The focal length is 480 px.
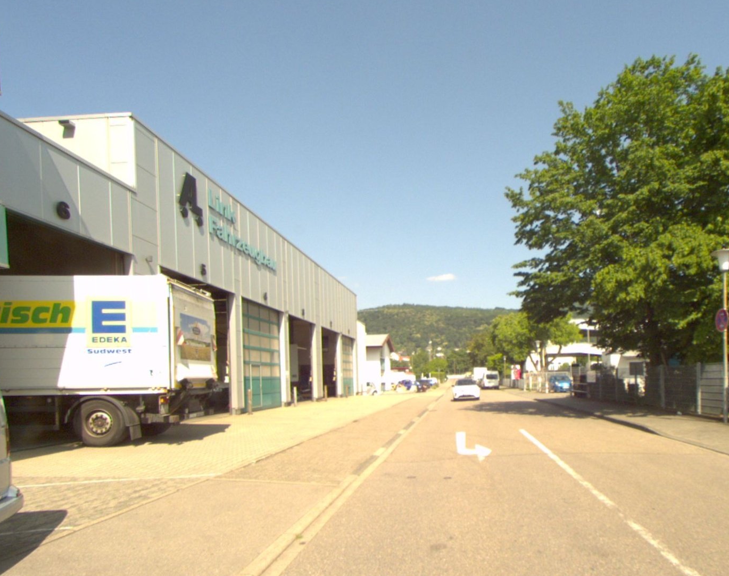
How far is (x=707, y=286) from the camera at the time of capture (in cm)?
1373

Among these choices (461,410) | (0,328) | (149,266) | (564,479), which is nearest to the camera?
(564,479)

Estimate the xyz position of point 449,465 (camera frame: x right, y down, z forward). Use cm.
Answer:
(160, 331, 857)

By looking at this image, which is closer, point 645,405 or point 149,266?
point 149,266

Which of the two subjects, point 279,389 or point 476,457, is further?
point 279,389

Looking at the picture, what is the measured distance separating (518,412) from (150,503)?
17.1 meters

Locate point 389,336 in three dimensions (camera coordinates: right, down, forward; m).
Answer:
(3.19, 5.75, 56.34)

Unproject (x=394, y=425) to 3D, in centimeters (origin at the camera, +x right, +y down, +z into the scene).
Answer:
(108, 481, 1653)

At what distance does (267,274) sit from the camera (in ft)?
75.8

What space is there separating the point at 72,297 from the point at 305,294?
57.8 feet

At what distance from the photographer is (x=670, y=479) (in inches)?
254

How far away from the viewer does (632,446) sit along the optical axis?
963cm

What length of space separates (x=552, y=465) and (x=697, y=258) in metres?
8.68

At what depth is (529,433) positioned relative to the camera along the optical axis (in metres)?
12.6

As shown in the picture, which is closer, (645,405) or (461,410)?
(645,405)

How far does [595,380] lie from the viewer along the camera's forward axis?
23464 millimetres

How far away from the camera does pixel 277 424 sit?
646 inches

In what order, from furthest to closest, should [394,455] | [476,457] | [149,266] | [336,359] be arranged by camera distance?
[336,359] → [149,266] → [394,455] → [476,457]

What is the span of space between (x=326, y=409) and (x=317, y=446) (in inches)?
494

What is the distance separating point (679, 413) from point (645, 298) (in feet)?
13.3

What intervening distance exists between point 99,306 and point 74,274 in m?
4.36

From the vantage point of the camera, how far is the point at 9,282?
11.2 m

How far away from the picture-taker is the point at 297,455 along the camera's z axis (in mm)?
10179
